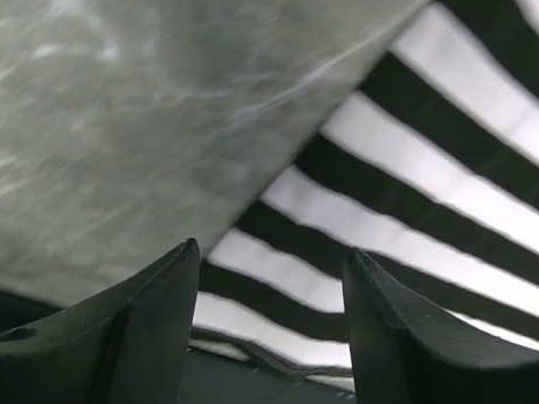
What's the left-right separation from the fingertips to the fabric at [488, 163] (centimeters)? 10 centimeters right
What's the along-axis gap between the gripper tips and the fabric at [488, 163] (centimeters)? 6 centimeters
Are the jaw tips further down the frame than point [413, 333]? no
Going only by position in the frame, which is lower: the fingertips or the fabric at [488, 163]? the fingertips
